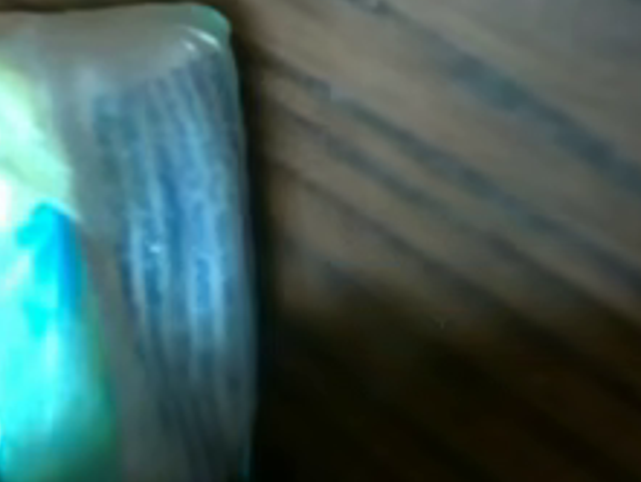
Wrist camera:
Prompt: depth from camera for the surface at (593, 193)
In cm, please. Tell me briefly.
Response: It's about 7.6 cm away.

Prompt: What's the depth to the surface at (625, 329) in cm? Tell me briefly.
Response: The depth is 7.9 cm.

Prompt: How far away from the viewer does the surface at (569, 114) sit in cm? Tell me briefly.
Response: 7.5 cm, roughly.

Prompt: Please verify whether the lens is less than 6 cm from the surface at (395, 303).
Response: No

Prompt: Estimate how far from the lens the surface at (381, 378) is. In cm, please. Tell me briefly.
Response: Roughly 8.9 cm.

